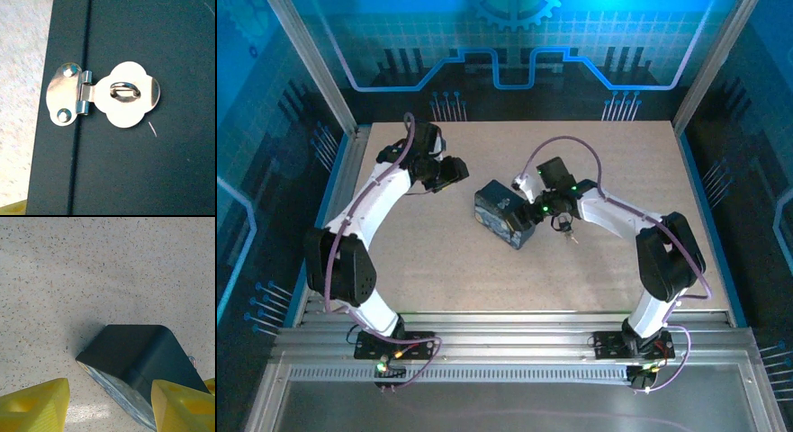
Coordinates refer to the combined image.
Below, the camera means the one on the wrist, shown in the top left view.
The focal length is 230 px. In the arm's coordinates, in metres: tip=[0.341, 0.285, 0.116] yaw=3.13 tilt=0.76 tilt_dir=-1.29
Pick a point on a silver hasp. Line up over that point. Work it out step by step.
Silver hasp: at (104, 102)
Spot straight below the gripper: (137, 208)
Gap right in the image ≈ -0.004 m
Gap up in the image ≈ 0.036 m
Image right, in the arm's axes = (cos(yaw), sin(yaw)) = (cos(3.13), sin(3.13)) = (-1.000, 0.012)
Image up, in the arm's axes = (-sin(yaw), cos(yaw)) = (-0.012, -1.000)
Move = gap right × image right + gap up × image up = -0.004 × (-1.000, 0.012) + 0.036 × (-0.012, -1.000) = (0.004, -0.036) m
Goal = tip + move = (0.341, 0.285) + (0.004, -0.036) = (0.345, 0.249) m
Length of the move = √(0.004² + (-0.036)²) = 0.036 m
Lined up to begin with (within 0.02 m)? 0.036 ≥ 0.02, so no
